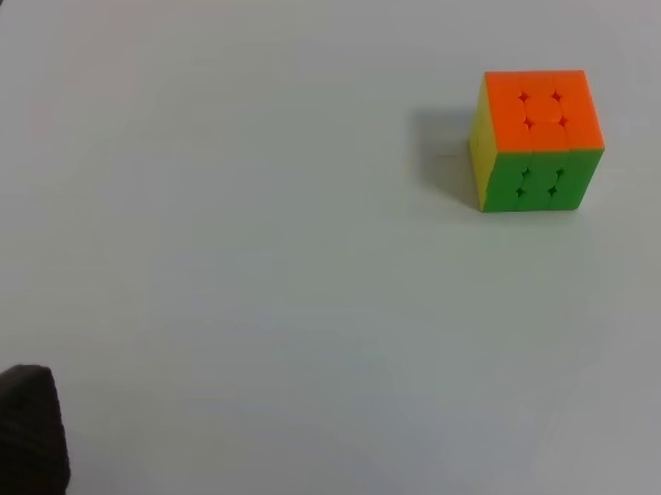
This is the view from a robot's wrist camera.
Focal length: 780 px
Q1. How far is point column 165, row 411 from me, looking through this camera, in centimetres?
A1. 37.1 cm

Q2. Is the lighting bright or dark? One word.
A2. Bright

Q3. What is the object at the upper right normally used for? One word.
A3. Puzzle

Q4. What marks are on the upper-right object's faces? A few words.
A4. thin lines and small dark diamond-like gaps

Q5. Out of point column 379, row 454 and point column 294, row 230, which one is the farther away?
A5. point column 294, row 230

Q6. is the cube at column 536, row 140 further away than 60 cm from cam
A6. no

